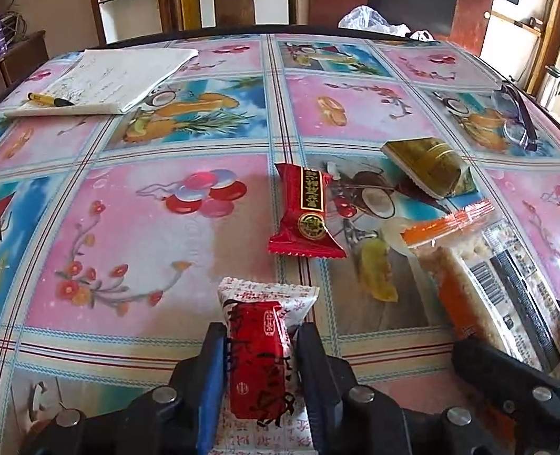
Input: Order the candy at x=262, y=362 and the spot at pixel x=26, y=114 by distance to the camera: which is closest?
Output: the candy at x=262, y=362
Input: How much distance separates the camera from the spot at pixel x=261, y=13 in m?
Output: 1.240 m
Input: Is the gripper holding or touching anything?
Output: The black gripper fingers are around a white and red wrapped packet, and seem to be holding it.
Input: How much distance separates the camera from the spot at pixel x=117, y=103 in m?
Output: 0.247 m
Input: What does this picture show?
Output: It shows a black gripper at a white and red packet above a table with a colorful printed cover, where other small wrapped packets are lying.
Input: What is the distance between the camera and the spot at pixel x=156, y=11 in m?
Output: 1.083 m
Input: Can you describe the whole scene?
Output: A table is covered with a colorful patterned cloth divided into pink, blue and brownish squares with fruit and branch designs. Several small shiny wrapped packets in red, gold, white and orange lie on it, with black gripper fingers at the bottom of the view. Toward the back there are white papers with a yellow and black pen, a pair of dark-framed glasses and a crumpled clear plastic item.
